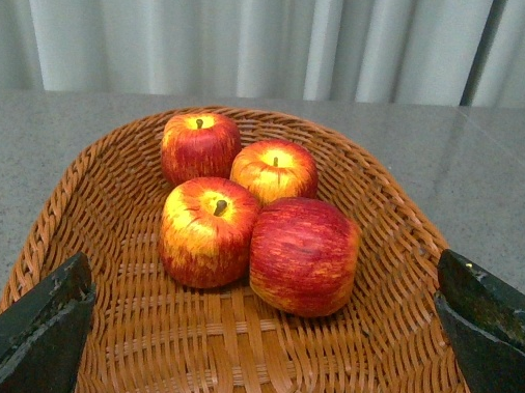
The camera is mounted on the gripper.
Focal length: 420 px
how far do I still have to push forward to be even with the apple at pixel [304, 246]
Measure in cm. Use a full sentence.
The axial distance from the jaws to the apple at pixel [304, 246] is 10 cm.

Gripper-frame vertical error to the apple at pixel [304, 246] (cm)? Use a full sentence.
The TCP, moving up or down in the tool frame to center on the apple at pixel [304, 246], needs to go 8 cm down.

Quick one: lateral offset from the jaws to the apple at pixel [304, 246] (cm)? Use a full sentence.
The off-center distance of the apple at pixel [304, 246] from the gripper centerline is 4 cm to the right.

